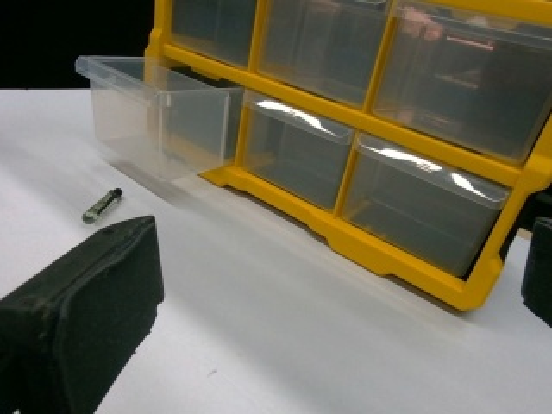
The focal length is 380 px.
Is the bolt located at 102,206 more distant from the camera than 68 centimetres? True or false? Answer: false
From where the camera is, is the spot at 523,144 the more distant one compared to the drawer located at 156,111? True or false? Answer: false
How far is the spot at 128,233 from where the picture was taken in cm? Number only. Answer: 8.0
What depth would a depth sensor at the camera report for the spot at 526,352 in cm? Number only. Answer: 25.6
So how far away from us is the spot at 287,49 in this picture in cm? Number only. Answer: 32.2
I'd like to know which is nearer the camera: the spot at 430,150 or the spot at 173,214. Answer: spot at 430,150
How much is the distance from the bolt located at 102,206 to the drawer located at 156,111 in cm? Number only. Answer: 8.9
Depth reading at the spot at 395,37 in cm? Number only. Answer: 26.2
